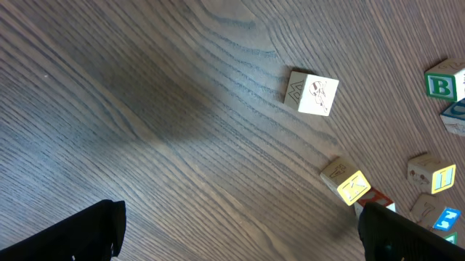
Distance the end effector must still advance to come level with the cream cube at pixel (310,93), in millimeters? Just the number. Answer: 113
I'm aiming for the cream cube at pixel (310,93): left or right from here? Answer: right
